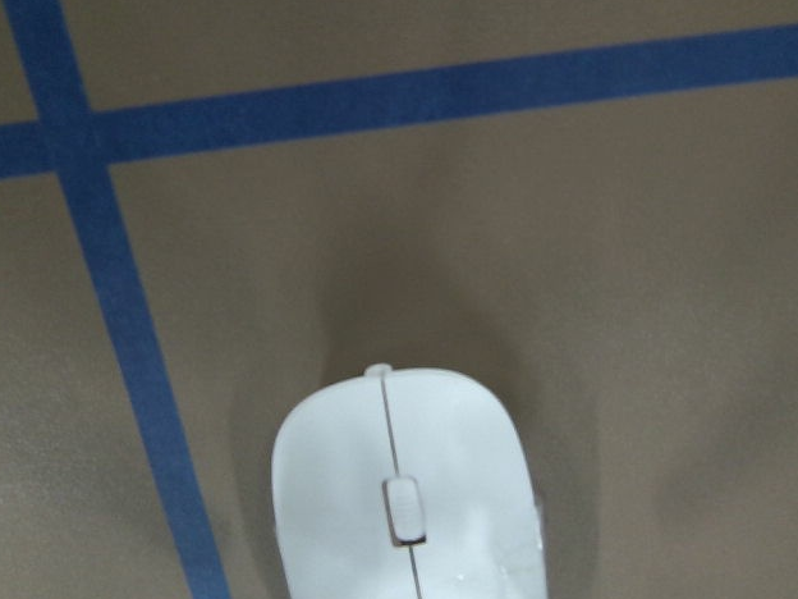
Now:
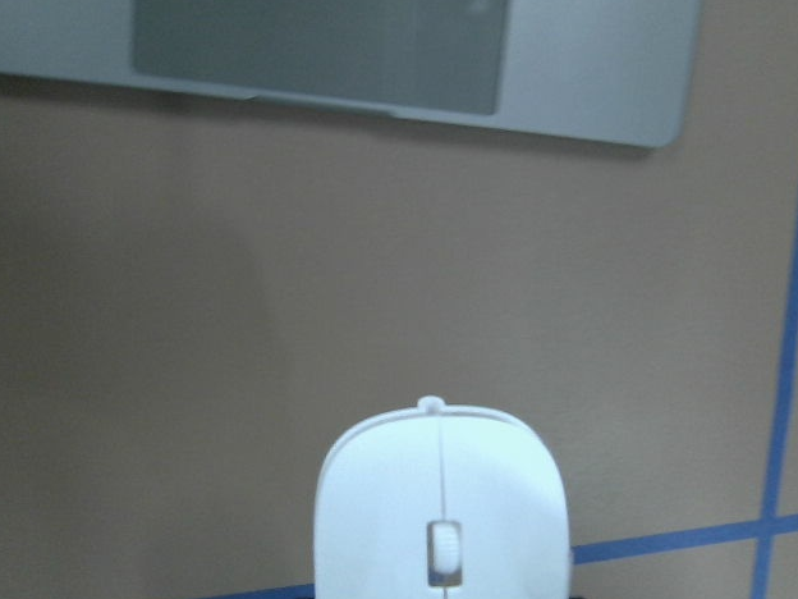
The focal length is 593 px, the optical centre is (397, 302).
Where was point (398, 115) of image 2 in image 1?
out of view
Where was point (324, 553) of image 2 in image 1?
moved
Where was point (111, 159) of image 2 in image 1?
out of view
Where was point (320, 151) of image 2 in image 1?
out of view
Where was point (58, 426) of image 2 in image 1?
out of view
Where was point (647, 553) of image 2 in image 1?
out of view
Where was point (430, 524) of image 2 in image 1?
moved
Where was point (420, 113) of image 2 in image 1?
out of view
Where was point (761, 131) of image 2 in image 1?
out of view
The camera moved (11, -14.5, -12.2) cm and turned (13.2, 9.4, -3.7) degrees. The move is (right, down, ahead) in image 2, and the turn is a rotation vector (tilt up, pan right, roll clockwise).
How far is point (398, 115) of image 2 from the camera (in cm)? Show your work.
Match in image 1: out of view, so can't triangulate
Estimated depth ~ 23.4 cm
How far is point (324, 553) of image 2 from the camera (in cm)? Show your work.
Match in image 1: it moved, so can't triangulate
Estimated depth ~ 12.5 cm
